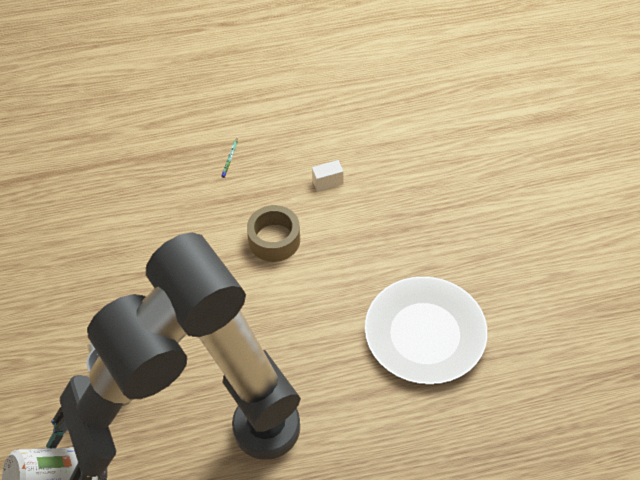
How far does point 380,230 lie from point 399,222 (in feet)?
0.144

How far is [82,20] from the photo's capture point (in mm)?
2225

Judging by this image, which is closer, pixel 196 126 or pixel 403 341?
pixel 403 341

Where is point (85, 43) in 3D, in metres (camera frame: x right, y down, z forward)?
(-0.555, -0.465, 2.179)

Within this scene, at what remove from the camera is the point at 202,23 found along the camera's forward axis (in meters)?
2.213

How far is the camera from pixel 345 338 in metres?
1.719

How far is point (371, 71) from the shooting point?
2.114 metres

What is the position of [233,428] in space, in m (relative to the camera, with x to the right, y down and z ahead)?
(-0.149, 0.324, 1.585)

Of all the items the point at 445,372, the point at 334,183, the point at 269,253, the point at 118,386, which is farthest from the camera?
the point at 334,183

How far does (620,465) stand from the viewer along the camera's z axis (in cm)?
157.2

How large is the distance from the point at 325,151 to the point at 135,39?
0.571 meters

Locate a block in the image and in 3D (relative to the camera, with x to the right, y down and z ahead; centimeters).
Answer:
(327, 175), at (1.5, -13.2, 188.5)

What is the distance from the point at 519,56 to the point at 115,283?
3.470 feet

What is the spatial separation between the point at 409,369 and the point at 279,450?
0.281 m

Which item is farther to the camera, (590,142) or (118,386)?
(590,142)

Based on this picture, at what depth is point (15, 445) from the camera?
160.7cm

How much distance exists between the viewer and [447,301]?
5.744ft

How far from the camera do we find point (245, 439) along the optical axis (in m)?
1.570
